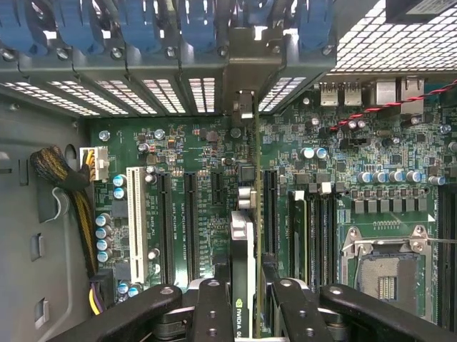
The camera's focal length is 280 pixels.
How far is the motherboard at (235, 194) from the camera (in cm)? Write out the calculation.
Actual size: about 27.7 cm
Edges: (94, 185), (437, 207)
Size in the image = sqrt((437 - 94)^2 + (207 - 185)^2) = 344 px
Distance from the camera = focal length * actual size / size in the image = 280 * 27.7 / 344 = 22.5 cm
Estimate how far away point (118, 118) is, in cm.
21.4
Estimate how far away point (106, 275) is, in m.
0.207
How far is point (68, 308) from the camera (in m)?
0.188
